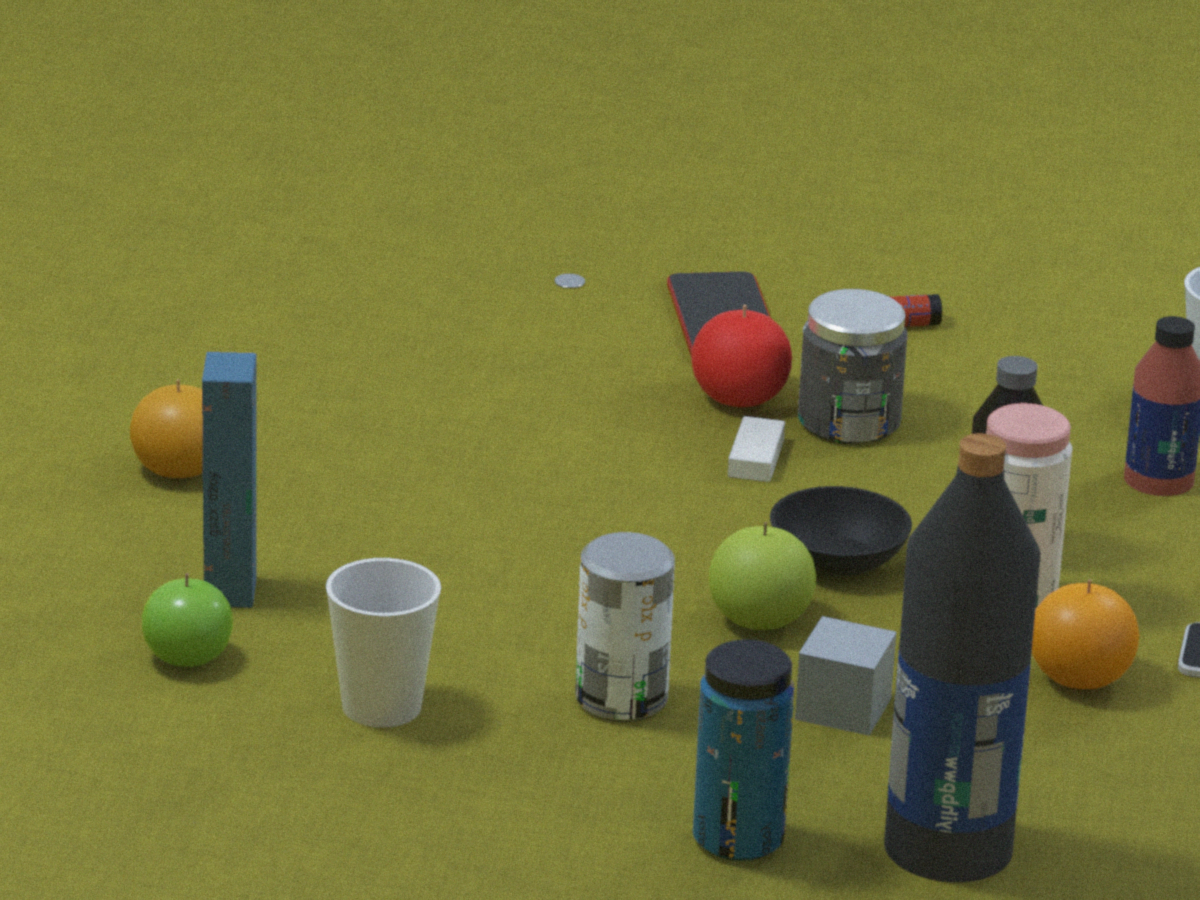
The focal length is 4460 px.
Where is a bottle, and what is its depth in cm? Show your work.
Pixel: (963, 676)
Opposite edges: (899, 652), (1030, 663)
Span in pixels = sqrt((1030 - 899)^2 + (663 - 652)^2) = 131 px
Real span: about 8.7 cm
Depth = focal length * real span / span in pixels = 4460 * 8.7 / 131 = 296.2 cm
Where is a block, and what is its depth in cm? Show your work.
Pixel: (756, 449)
Opposite edges: (733, 446), (779, 452)
Span in pixels = sqrt((779 - 733)^2 + (452 - 446)^2) = 46 px
Real span: about 3.6 cm
Depth = focal length * real span / span in pixels = 4460 * 3.6 / 46 = 349.0 cm
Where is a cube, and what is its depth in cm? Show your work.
Pixel: (845, 675)
Opposite edges: (834, 727), (855, 624)
Span in pixels = sqrt((855 - 834)^2 + (727 - 624)^2) = 105 px
Real span: about 7.6 cm
Depth = focal length * real span / span in pixels = 4460 * 7.6 / 105 = 322.8 cm
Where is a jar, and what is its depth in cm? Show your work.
Pixel: (743, 750)
Opposite edges: (738, 860), (750, 640)
Span in pixels = sqrt((750 - 738)^2 + (860 - 640)^2) = 220 px
Real span: about 15.1 cm
Depth = focal length * real span / span in pixels = 4460 * 15.1 / 220 = 306.1 cm
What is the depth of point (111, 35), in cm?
421.8
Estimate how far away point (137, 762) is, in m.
3.095
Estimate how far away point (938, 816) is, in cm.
297.6
